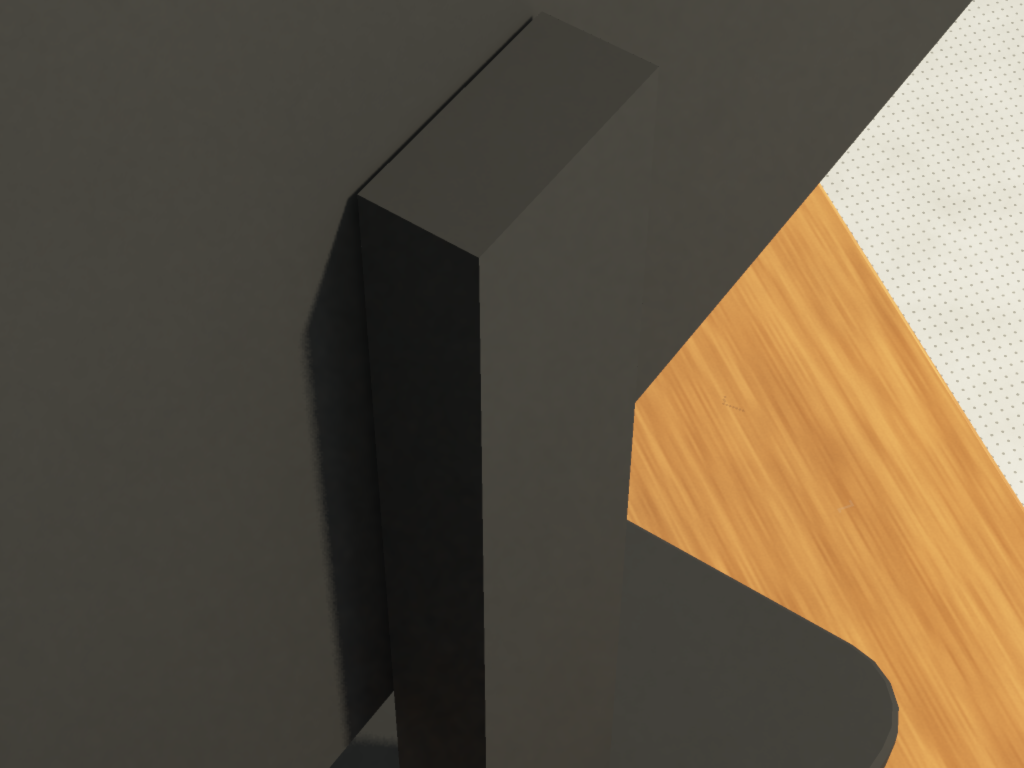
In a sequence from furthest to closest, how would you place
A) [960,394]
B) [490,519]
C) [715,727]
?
1. [960,394]
2. [715,727]
3. [490,519]

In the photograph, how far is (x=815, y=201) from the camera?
76.8 centimetres

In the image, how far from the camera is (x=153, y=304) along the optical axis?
34.9cm

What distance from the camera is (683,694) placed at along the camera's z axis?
0.638m

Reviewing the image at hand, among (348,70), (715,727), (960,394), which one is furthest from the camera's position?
(960,394)

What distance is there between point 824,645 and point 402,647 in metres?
0.191

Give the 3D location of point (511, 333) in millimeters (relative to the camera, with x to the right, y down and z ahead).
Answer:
(0, -9, 405)

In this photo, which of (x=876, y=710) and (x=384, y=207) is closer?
(x=384, y=207)

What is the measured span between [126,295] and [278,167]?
36 millimetres

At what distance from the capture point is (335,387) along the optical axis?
418 millimetres

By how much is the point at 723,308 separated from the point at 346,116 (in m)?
0.378

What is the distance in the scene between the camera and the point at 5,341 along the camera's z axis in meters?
0.320

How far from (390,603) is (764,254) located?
0.304 m

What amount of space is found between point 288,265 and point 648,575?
302mm

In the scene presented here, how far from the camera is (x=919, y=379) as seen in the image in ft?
2.365

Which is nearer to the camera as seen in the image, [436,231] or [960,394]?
[436,231]

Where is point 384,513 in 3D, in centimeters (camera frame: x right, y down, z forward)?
(-2.5, 2.6, 45.8)

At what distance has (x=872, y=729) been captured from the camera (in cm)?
63.1

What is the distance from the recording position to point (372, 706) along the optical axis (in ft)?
1.671

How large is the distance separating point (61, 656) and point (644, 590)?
305 mm

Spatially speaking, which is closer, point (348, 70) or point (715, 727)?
point (348, 70)

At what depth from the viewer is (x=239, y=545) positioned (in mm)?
414

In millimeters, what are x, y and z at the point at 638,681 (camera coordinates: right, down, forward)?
(35, 83, 641)
